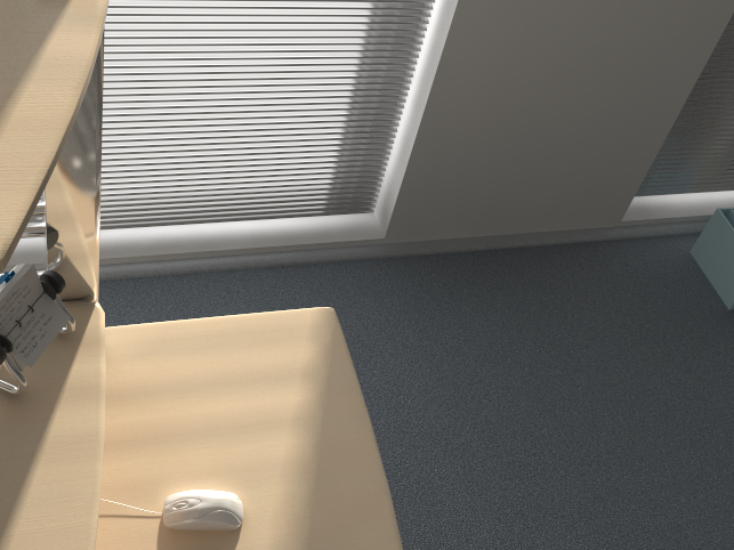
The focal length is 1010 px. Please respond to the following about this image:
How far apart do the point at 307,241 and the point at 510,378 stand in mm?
679

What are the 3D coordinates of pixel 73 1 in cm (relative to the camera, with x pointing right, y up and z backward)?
(-29, 27, -98)

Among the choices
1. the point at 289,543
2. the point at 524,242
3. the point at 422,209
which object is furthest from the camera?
the point at 524,242

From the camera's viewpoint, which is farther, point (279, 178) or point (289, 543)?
point (279, 178)

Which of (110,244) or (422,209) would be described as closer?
(110,244)

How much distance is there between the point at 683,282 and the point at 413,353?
3.17 feet

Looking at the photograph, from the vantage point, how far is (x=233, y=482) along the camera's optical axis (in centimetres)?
151

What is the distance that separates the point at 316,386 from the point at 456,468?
94 cm

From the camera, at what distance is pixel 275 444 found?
157 cm

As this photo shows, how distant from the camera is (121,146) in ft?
8.11

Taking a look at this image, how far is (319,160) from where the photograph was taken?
271 centimetres

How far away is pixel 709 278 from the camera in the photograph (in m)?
3.17

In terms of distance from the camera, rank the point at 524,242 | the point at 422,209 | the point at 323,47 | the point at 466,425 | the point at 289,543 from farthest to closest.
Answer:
1. the point at 524,242
2. the point at 422,209
3. the point at 466,425
4. the point at 323,47
5. the point at 289,543

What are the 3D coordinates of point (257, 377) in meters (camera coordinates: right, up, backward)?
(-0.18, -0.17, -1.65)

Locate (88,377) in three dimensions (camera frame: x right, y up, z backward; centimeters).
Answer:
(-38, -14, -139)

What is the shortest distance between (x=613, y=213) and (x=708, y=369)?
56 cm

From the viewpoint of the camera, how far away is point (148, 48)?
2.29m

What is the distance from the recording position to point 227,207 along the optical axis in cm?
274

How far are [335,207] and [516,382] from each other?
0.70 meters

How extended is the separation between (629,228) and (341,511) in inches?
78.2

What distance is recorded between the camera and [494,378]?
8.93ft

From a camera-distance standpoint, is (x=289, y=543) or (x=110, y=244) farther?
(x=110, y=244)

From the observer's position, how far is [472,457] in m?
2.53
